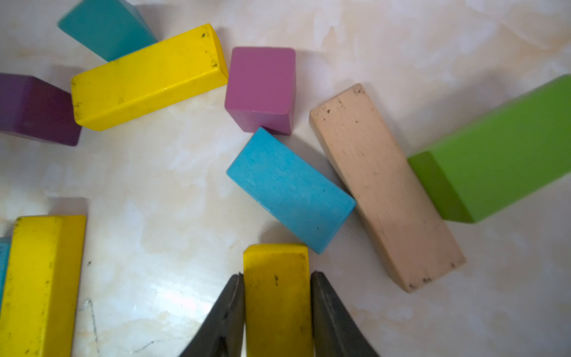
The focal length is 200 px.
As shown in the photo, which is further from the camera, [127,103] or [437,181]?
[127,103]

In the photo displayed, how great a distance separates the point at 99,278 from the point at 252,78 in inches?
5.41

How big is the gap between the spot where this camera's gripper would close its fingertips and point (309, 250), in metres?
0.023

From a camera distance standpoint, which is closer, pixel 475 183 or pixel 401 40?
pixel 475 183

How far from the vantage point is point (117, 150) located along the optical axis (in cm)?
12.7

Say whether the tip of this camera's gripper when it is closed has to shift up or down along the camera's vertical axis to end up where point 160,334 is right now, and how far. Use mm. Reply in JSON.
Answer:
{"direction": "down", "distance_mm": 32}

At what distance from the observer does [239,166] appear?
0.333 ft

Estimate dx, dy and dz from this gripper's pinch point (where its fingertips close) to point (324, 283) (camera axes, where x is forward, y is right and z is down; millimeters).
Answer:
(-11, 19, -7)

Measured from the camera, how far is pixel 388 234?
9.0cm

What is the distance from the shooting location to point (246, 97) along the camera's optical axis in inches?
3.55

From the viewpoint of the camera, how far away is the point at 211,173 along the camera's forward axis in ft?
0.388

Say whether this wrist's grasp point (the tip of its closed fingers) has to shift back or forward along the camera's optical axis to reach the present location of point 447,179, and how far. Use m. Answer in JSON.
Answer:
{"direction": "back", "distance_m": 0.017}

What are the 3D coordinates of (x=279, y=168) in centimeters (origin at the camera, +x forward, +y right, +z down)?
(9.9, 0.1, -0.2)

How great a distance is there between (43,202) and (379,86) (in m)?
0.219

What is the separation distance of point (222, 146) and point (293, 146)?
0.042 m

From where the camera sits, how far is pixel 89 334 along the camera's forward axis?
0.113 meters

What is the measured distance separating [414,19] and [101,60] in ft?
0.667

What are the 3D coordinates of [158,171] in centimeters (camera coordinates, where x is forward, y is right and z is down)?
(12.2, -7.3, 0.0)

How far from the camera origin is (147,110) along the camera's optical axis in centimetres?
12.4

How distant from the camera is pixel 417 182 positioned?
92 mm

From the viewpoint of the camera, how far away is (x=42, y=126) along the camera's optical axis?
4.39 inches

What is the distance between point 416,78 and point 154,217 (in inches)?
6.66

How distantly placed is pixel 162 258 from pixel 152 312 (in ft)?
0.090

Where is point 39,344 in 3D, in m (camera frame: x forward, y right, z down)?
(0.100, -0.119, 0.081)

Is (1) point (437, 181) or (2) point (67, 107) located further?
(2) point (67, 107)
